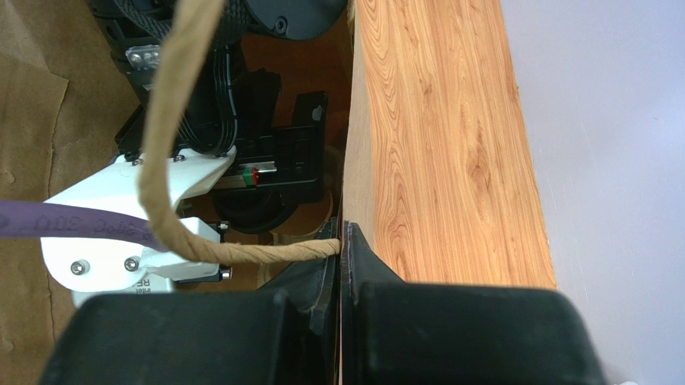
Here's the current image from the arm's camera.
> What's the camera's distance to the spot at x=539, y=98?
25.9 inches
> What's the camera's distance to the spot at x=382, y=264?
3.8 inches
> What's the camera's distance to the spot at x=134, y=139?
6.9 inches
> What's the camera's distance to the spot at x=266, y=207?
10.2 inches
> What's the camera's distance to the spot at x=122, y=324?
1.3 inches
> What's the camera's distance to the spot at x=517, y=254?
24.0 inches
